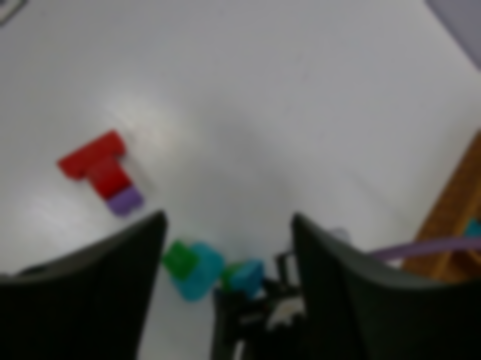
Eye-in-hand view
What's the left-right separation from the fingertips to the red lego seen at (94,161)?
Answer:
Probably 140 millimeters to the left.
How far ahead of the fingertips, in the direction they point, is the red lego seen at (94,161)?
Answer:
Still 118 millimeters.
